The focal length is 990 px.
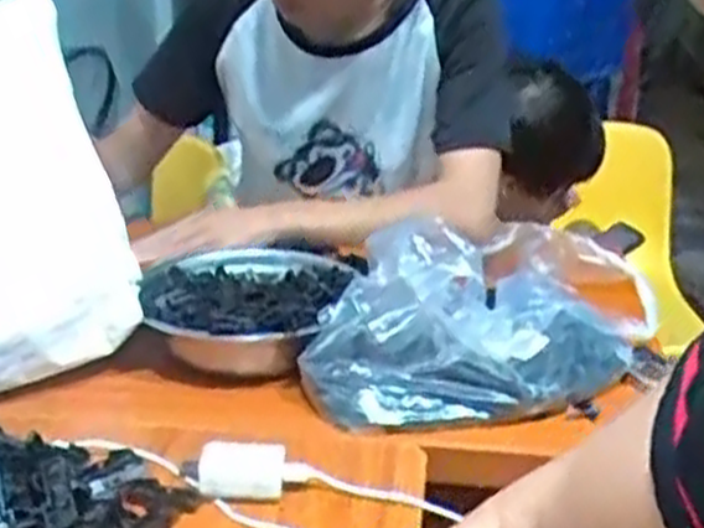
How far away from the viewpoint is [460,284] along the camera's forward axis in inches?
28.79

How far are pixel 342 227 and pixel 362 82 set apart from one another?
17.5 cm

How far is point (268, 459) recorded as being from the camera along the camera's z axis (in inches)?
25.91

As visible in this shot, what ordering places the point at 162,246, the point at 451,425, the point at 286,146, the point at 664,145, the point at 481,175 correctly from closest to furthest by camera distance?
the point at 451,425
the point at 162,246
the point at 481,175
the point at 286,146
the point at 664,145

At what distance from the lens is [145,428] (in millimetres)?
734

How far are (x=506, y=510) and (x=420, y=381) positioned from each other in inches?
15.19

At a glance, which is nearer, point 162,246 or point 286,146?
point 162,246

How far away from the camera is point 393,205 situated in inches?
45.52

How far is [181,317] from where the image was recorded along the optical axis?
782mm

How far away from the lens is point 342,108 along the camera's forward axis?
118.0 centimetres

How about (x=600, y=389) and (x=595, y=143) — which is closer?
(x=600, y=389)

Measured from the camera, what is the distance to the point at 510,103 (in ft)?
3.880

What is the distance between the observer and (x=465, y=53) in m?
1.177

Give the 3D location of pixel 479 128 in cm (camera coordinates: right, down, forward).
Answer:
(15.0, -16.0, 117.0)

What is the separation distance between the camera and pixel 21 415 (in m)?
0.737

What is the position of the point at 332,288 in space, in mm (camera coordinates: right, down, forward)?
(-17, 21, 849)

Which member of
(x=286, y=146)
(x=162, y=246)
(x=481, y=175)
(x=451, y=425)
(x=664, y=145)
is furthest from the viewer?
(x=664, y=145)

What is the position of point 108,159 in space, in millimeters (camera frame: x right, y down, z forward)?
(-273, -117, 1107)

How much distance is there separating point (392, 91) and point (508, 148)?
0.157m

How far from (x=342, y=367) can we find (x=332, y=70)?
0.497 metres

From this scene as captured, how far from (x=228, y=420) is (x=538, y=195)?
625mm

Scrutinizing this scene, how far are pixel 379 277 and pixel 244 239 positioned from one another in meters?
0.261

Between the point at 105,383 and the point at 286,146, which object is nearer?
the point at 105,383
